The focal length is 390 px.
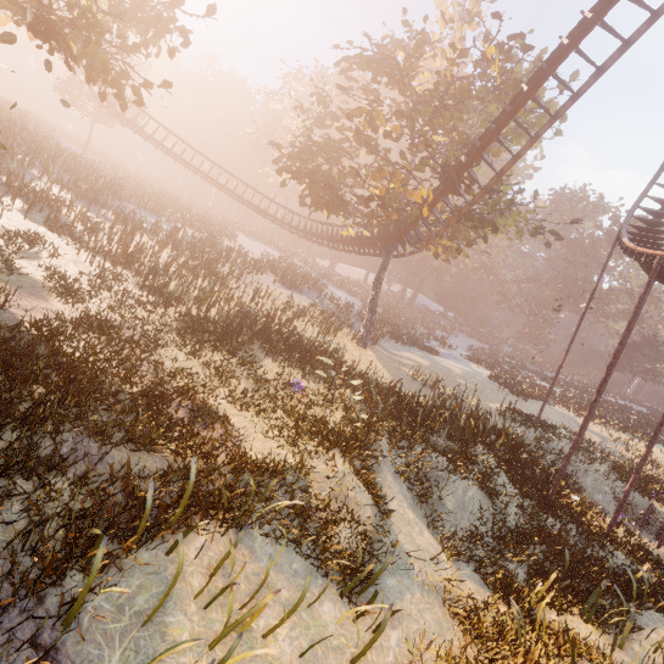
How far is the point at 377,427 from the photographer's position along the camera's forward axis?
12.7 metres

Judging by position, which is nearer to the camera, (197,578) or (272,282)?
(197,578)

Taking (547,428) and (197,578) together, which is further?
(547,428)

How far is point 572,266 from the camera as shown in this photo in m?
69.1

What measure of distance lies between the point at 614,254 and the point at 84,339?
73175mm

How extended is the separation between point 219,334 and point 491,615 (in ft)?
37.4

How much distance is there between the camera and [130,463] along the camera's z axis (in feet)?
21.9

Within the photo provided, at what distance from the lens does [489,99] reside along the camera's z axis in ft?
64.4

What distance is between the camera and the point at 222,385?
38.4 feet

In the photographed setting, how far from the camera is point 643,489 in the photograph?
19.0m

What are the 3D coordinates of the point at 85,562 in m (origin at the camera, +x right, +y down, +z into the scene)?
(-3.01, 2.81, 4.73)

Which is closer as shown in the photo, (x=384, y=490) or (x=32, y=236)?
(x=384, y=490)

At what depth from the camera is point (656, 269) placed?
13.4m

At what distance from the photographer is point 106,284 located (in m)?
13.0

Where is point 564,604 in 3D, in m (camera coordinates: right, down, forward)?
(5.95, 6.99, 10.49)

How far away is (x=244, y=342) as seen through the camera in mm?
15209

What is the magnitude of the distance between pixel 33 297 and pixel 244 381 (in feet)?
20.7

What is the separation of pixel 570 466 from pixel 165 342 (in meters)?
19.3

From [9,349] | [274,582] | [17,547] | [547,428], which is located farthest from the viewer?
[547,428]

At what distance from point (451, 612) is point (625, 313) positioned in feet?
220

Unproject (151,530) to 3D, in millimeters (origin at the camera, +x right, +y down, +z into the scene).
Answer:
(-2652, 2901, 5694)

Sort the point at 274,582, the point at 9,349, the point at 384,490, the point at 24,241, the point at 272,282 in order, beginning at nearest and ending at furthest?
the point at 274,582
the point at 9,349
the point at 384,490
the point at 24,241
the point at 272,282

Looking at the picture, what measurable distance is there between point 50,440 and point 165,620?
336 centimetres
